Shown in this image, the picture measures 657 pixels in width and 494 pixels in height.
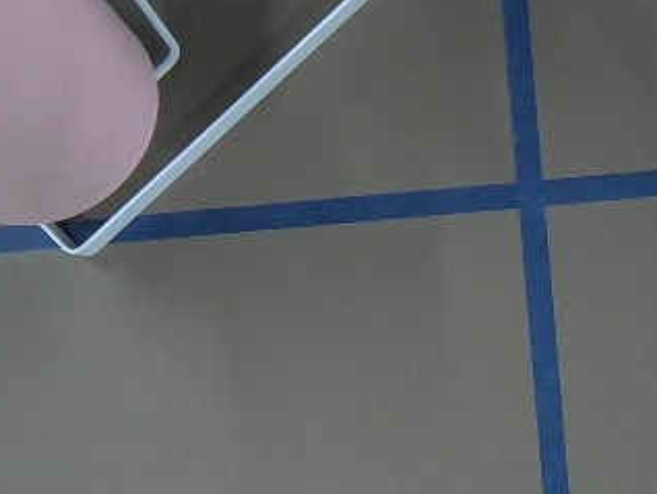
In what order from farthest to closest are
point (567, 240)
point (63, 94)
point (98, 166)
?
point (567, 240) > point (98, 166) > point (63, 94)

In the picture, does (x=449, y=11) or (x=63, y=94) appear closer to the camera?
(x=63, y=94)

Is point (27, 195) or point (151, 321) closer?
point (27, 195)

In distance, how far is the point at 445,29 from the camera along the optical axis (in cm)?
36.9

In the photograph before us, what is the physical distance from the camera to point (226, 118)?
1.235 ft

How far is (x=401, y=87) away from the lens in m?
0.369

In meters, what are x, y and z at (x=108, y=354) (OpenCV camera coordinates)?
(-0.083, 0.041, 0.377)

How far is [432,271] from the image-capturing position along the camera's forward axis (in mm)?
362

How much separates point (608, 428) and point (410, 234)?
105 millimetres

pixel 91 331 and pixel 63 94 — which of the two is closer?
pixel 63 94

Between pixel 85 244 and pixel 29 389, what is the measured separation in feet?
0.195

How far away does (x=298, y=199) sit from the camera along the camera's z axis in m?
0.371

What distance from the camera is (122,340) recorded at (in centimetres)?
37.6

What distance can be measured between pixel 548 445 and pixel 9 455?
206mm

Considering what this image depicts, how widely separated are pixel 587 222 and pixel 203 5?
0.550 ft

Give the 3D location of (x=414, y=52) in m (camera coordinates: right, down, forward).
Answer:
(0.033, -0.073, 0.369)

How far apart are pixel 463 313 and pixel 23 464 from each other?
6.99 inches

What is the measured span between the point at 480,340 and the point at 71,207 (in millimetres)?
151

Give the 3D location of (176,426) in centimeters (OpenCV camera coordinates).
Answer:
(-5.7, 6.9, 37.1)

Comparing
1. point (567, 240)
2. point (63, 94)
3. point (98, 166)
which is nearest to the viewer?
point (63, 94)

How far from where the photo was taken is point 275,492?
14.30 inches

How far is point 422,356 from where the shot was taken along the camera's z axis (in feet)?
1.180

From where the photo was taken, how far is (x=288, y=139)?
0.374 m
